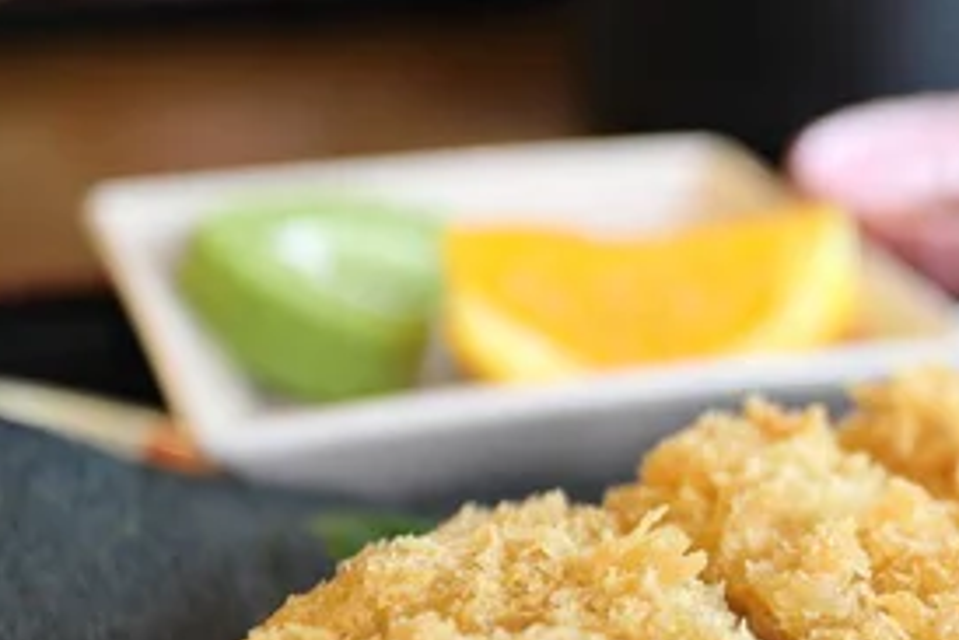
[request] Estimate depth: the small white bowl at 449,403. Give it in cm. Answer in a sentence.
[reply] The small white bowl at 449,403 is at a depth of 50.2 centimeters.
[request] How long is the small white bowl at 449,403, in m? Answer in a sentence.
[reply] The actual length of the small white bowl at 449,403 is close to 0.130 meters.
